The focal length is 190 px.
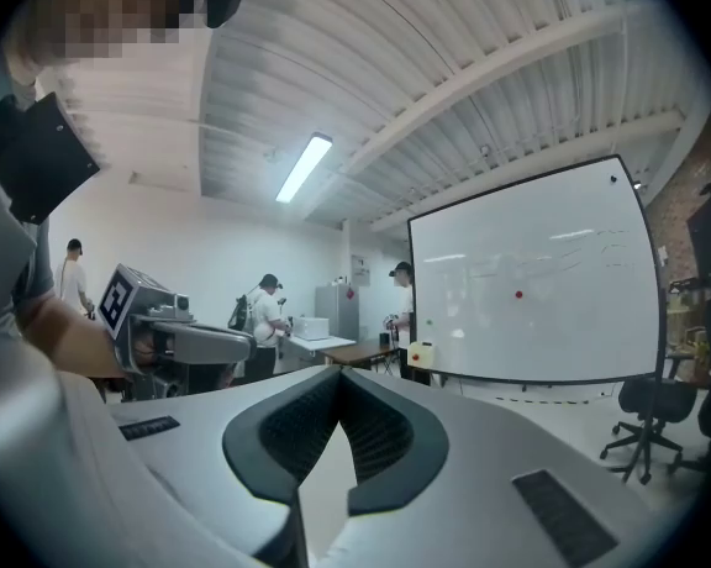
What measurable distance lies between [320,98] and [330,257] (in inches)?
132.53

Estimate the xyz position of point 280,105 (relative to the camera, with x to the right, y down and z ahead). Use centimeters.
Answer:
(-84.2, -209.0, 154.0)

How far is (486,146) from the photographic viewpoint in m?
2.134

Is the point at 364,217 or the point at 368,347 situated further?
the point at 364,217

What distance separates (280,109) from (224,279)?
2909 millimetres

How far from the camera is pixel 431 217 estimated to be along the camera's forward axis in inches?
50.99

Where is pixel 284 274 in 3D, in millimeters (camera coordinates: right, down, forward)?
(-1478, -181, 3744)

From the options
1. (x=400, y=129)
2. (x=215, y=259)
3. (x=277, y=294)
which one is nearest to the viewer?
(x=400, y=129)

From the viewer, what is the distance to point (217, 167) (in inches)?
92.08

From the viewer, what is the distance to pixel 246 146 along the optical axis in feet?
6.751

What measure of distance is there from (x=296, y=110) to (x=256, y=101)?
0.507m

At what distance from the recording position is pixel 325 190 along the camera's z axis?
10.346 feet

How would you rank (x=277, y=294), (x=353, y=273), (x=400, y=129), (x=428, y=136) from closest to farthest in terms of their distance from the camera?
(x=400, y=129)
(x=428, y=136)
(x=277, y=294)
(x=353, y=273)

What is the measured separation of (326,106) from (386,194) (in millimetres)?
2230

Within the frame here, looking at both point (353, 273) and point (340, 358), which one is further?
point (353, 273)

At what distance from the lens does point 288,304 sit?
370.5 centimetres

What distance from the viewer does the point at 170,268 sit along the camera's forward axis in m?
2.380

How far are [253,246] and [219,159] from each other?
5.693 feet

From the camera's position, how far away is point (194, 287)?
2.635 m

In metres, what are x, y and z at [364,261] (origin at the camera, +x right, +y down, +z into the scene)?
(0.251, -0.614, 5.034)

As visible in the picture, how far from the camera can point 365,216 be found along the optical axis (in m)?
4.694

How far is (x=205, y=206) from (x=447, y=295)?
13.627 ft
